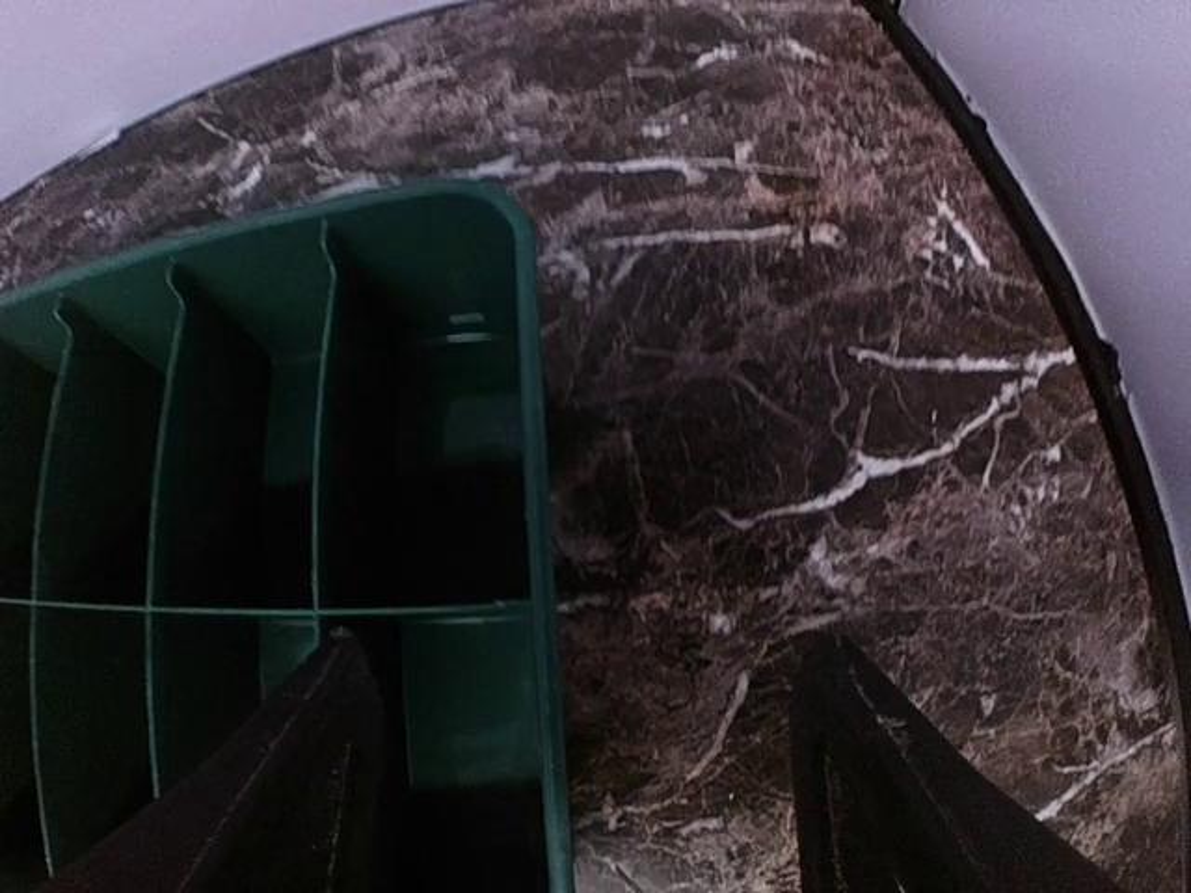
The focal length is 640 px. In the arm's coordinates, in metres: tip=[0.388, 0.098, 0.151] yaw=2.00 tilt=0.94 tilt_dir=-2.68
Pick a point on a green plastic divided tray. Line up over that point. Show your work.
Green plastic divided tray: pixel (274, 441)
Spot straight below the gripper: (603, 666)
Offset right in the picture ~ -0.131 m
Offset up in the picture ~ 0.081 m
Picture right, in the arm's axes = (cos(yaw), sin(yaw)) = (cos(2.00), sin(2.00)) = (-0.416, 0.909)
Picture up, in the arm's axes = (-sin(yaw), cos(yaw)) = (-0.909, -0.416)
Move = offset right * picture right + offset up * picture up = -0.131 * (-0.416, 0.909) + 0.081 * (-0.909, -0.416) = (-0.019, -0.153) m
New position = tip + move = (0.388, 0.098) + (-0.019, -0.153) = (0.369, -0.055) m
Length of the move = sqrt((-0.019)**2 + (-0.153)**2) = 0.154 m
Already lined up (within 0.02 m)? 0.154 >= 0.02, so no
